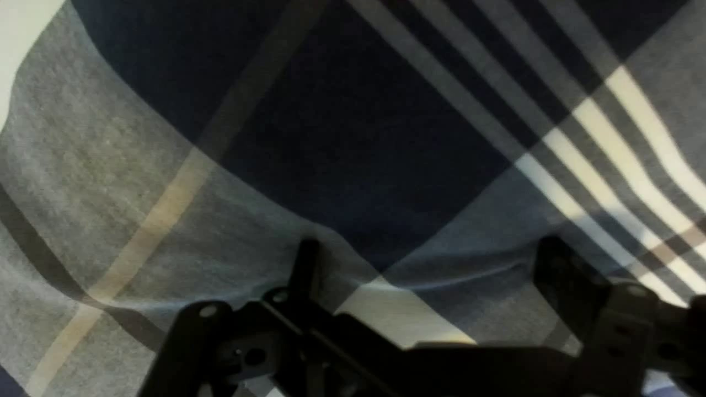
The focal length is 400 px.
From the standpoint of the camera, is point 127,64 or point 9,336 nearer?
point 127,64

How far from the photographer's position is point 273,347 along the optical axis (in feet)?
0.375

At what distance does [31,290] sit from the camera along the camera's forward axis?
165 mm

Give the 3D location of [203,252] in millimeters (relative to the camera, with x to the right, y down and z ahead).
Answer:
(-57, 20, 153)

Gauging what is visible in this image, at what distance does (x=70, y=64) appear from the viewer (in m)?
0.124

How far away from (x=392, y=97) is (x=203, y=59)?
5.8cm

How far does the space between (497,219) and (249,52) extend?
0.100 m

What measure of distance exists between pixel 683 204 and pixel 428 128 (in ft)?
0.316

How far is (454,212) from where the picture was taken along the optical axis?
143 mm

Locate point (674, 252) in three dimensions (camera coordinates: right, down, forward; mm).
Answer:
(118, 19, 150)

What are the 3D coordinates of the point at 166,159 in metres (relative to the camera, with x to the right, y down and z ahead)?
(-0.064, -0.014, 0.137)

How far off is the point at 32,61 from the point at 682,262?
23.2cm

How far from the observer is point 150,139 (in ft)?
0.441

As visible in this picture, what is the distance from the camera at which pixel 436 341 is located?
168 millimetres

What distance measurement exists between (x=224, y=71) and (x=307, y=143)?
33mm

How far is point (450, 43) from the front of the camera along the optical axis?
118 millimetres

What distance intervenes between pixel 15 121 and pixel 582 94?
7.20 inches

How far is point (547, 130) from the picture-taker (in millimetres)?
131

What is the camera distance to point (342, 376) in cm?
8.7
